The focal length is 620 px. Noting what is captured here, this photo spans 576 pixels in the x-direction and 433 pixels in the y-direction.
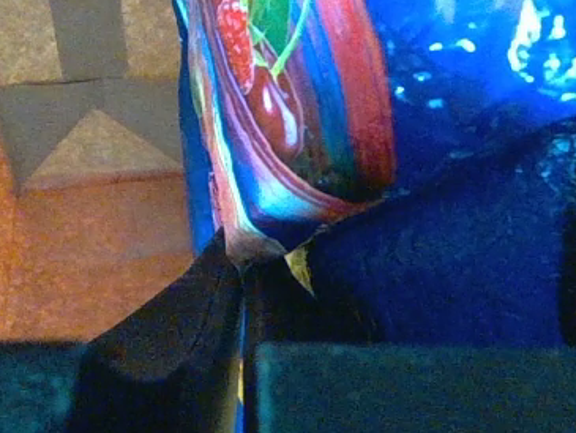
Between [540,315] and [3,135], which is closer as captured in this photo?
[540,315]

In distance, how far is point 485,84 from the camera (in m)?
0.06

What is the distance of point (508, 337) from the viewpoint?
81 mm

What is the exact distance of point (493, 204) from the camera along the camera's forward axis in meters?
0.08

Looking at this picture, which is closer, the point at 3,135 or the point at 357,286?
the point at 357,286

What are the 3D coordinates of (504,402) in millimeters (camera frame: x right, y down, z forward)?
(11, 9, 33)

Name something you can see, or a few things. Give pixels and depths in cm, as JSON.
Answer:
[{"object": "red candy packet", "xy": [286, 54], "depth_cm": 8.4}]

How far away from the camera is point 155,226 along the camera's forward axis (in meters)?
0.35

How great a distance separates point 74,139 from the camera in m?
0.33

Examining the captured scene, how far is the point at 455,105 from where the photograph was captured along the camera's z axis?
63 mm

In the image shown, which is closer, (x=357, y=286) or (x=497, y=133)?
(x=497, y=133)

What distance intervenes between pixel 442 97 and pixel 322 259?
0.164 feet

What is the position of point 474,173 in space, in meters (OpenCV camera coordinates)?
(0.023, -0.006, 0.077)

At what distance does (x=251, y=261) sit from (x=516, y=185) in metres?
0.06

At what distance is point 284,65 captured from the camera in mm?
85

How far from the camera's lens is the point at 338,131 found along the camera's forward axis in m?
0.08

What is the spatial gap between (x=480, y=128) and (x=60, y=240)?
1.000 ft
